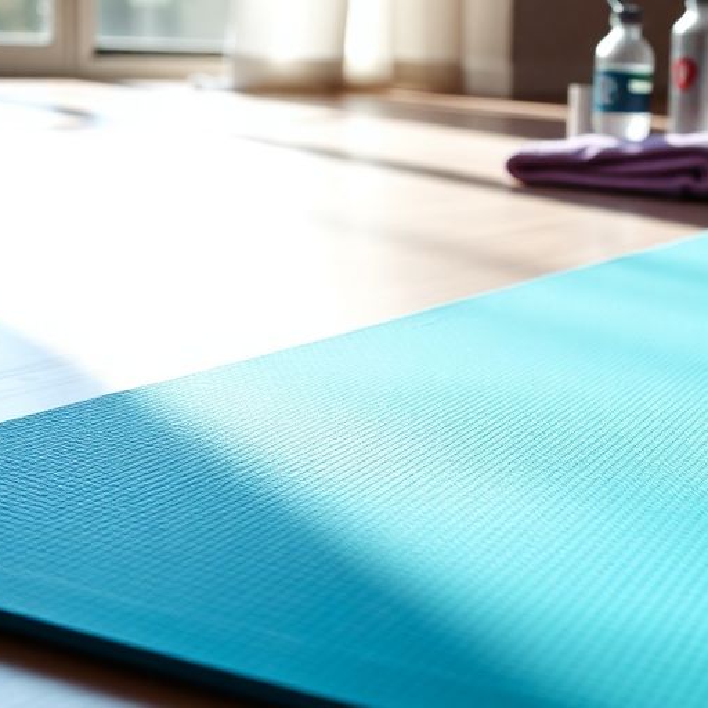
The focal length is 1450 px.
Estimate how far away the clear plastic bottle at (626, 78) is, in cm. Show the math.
Edge pixels: (629, 0), (620, 138)
Physical size ≈ 22.6 cm
Size in the image = √((629 − 620)² + (138 − 0)²) = 138 px
Distance = focal length × physical size / size in the image = 1450 × 22.6 / 138 = 237.5 cm
